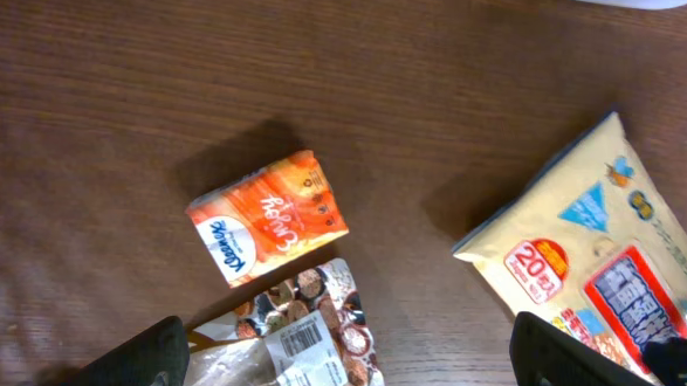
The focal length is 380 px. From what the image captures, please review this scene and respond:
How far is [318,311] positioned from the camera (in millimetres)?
234

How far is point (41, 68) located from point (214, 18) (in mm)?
97

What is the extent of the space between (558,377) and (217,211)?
6.82 inches

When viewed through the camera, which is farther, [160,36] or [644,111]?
[644,111]

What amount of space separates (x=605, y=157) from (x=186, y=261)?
0.265m

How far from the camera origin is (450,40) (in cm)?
23.1

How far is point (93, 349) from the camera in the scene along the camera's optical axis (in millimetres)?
236

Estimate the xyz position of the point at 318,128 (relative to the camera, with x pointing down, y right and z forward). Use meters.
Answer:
(-0.039, -0.015, 0.231)

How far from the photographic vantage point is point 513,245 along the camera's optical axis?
8.91 inches

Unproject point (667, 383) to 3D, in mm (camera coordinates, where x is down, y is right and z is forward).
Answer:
(113, 193, 217)

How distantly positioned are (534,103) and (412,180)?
0.308 feet

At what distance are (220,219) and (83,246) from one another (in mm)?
92

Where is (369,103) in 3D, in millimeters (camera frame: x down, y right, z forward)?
(-54, 16, 231)

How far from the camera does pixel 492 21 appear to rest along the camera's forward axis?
0.760ft

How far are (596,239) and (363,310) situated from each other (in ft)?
0.503

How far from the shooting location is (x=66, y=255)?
0.739 feet

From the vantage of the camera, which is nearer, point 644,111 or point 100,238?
point 100,238

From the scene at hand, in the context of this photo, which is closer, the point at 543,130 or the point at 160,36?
the point at 160,36

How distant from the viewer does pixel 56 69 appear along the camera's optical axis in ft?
0.688

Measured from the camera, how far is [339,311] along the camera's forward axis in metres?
0.237

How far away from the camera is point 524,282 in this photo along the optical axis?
22.9 cm
